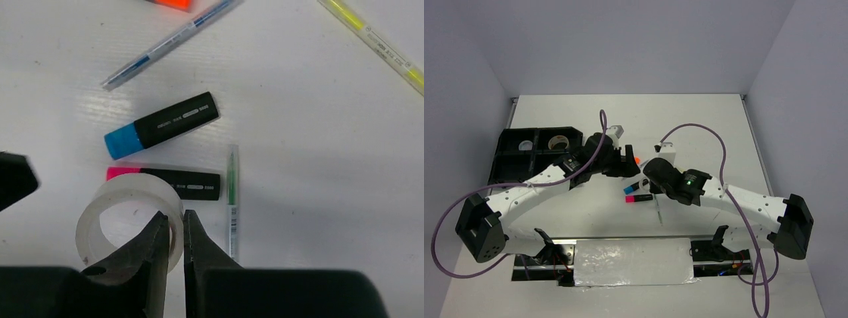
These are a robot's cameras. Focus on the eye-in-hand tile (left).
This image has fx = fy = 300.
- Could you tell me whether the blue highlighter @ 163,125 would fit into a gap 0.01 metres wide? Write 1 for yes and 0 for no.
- 0
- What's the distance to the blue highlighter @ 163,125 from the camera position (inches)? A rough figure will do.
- 10 inches.
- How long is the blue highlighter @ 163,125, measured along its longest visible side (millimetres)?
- 104 millimetres.
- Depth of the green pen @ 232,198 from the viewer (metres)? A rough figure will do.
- 0.27 metres.
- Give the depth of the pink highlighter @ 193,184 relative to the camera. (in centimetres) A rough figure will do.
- 26 centimetres.
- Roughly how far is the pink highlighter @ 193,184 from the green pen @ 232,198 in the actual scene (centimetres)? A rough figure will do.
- 4 centimetres.
